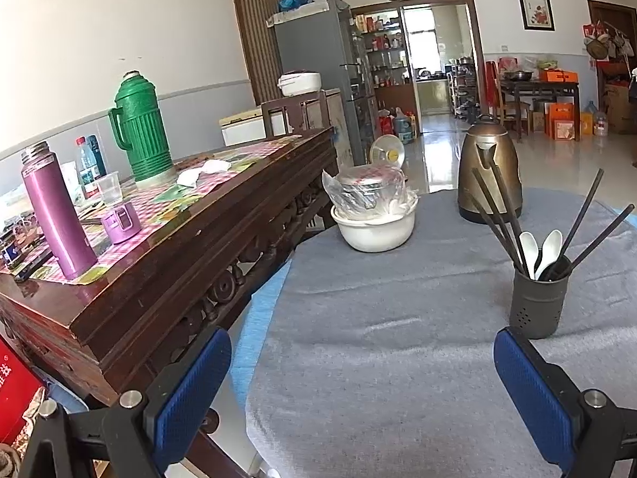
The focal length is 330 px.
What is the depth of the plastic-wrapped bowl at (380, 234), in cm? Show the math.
Real span ~ 15.2 cm
Edges: (340, 231), (414, 224)
Span in pixels = sqrt((414 - 340)**2 + (231 - 224)**2) = 74 px
Depth = focal length * real span / span in pixels = 330 * 15.2 / 74 = 67.8 cm
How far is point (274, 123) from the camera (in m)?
1.72
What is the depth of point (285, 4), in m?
2.40
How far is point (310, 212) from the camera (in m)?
0.91
